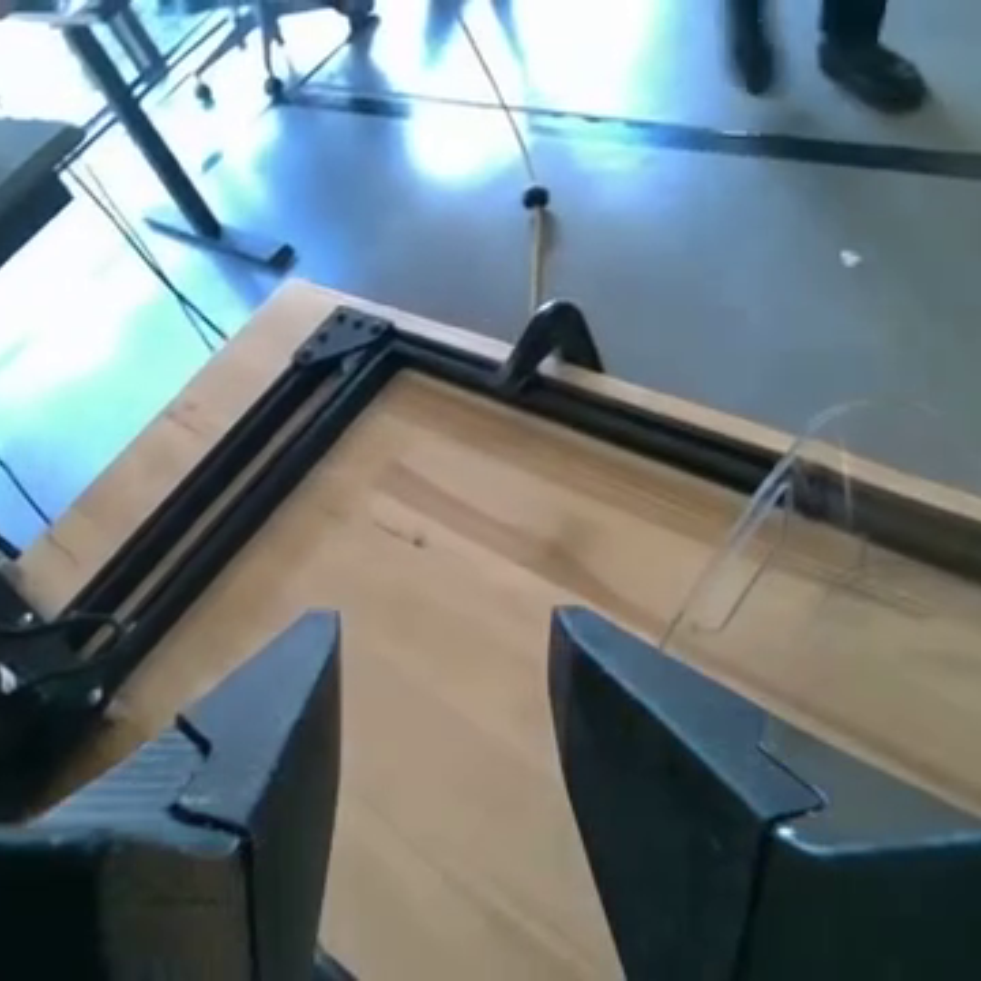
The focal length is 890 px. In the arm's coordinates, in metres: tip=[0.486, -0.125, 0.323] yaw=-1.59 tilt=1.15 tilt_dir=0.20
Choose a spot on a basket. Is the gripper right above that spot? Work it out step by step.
Basket: at (791, 519)
Going straight down, the gripper lands: below the picture
Offset right in the picture ≈ 0.078 m
Offset up in the picture ≈ 0.241 m
Picture right, in the arm's axes = (cos(yaw), sin(yaw)) = (cos(-1.59), sin(-1.59)) = (-0.019, -1.000)
Picture up, in the arm's axes = (-sin(yaw), cos(yaw)) = (1.000, -0.019)
Move = offset right * picture right + offset up * picture up = 0.078 * (-0.019, -1.000) + 0.241 * (1.000, -0.019) = (0.240, -0.083) m
New position = tip + move = (0.486, -0.125) + (0.240, -0.083) = (0.726, -0.208) m
Length of the move = sqrt(0.240^2 + (-0.083)^2) = 0.254 m
Lined up (within 0.02 m)? 0.254 >= 0.02, so no
